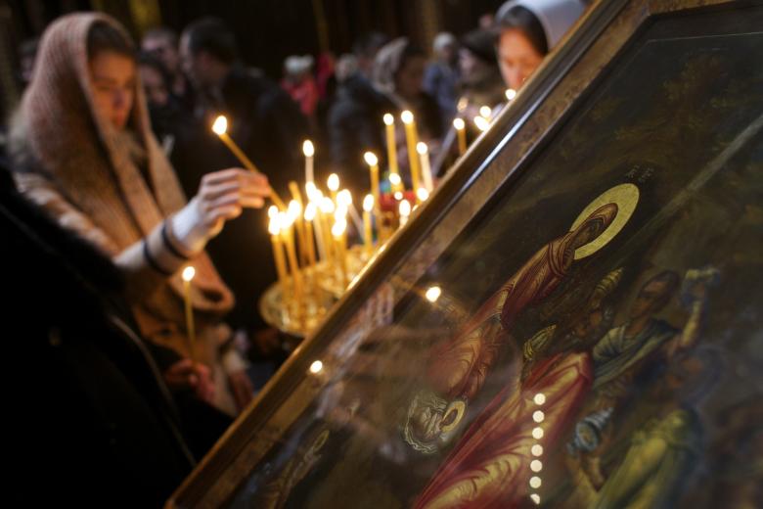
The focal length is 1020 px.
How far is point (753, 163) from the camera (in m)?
0.954
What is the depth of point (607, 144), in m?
1.061
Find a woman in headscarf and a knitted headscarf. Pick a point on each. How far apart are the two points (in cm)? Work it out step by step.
Woman in headscarf: at (131, 195), depth ≈ 177.3 cm
Knitted headscarf: at (103, 154), depth ≈ 174.9 cm
Gap in the image plane ≈ 8.1 cm
Depth gap = 177.3 - 174.9 = 2.4 cm
Total distance = sqrt(gap in the image plane^2 + depth gap^2) = sqrt(8.1^2 + 2.4^2) = 8.4 cm
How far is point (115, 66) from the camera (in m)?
1.750
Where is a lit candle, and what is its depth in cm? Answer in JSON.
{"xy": [291, 254], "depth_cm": 156.3}
